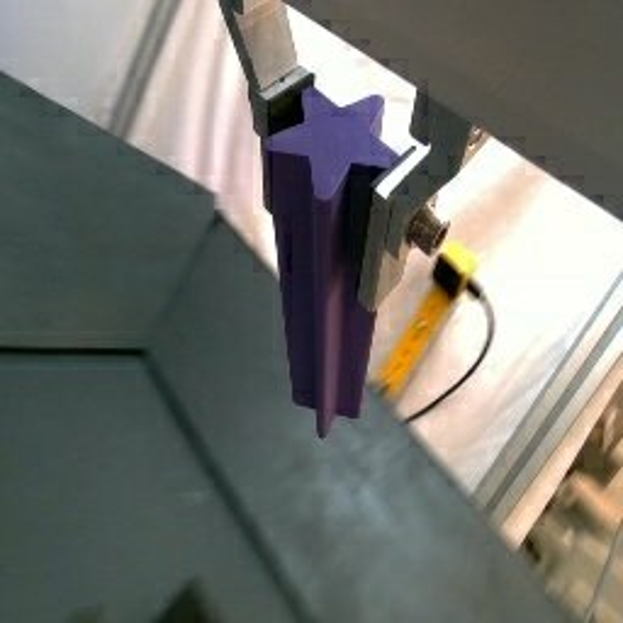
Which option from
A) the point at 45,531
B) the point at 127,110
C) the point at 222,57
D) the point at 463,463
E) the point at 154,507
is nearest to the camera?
the point at 45,531

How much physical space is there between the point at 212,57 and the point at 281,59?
2.503 ft

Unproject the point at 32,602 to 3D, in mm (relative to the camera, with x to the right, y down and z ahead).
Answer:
(-179, 143, 250)

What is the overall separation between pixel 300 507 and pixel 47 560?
0.782 ft

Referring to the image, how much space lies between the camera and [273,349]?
517 mm

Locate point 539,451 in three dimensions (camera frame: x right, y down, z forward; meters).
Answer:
(0.287, 0.126, 0.462)

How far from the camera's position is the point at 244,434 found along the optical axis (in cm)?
46.1

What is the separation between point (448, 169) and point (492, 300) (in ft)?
1.616

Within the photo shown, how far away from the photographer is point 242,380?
1.617ft

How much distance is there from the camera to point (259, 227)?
69.2 centimetres

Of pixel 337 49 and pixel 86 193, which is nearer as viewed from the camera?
pixel 86 193

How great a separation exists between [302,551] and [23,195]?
400 mm

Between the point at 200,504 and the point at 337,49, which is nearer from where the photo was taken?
the point at 200,504

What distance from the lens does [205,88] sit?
0.791 metres

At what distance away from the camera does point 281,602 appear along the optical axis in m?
0.377

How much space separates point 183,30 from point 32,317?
0.645 metres

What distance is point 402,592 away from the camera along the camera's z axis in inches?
15.40

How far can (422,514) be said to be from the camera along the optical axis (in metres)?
0.429

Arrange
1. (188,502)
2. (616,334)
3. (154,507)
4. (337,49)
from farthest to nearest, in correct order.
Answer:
1. (337,49)
2. (616,334)
3. (188,502)
4. (154,507)

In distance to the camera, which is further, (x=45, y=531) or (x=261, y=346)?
(x=261, y=346)

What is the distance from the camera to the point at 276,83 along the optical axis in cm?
13.1

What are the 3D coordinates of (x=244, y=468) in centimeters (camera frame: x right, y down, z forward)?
(-6.9, 13.4, 44.2)

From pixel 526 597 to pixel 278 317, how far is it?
377 millimetres
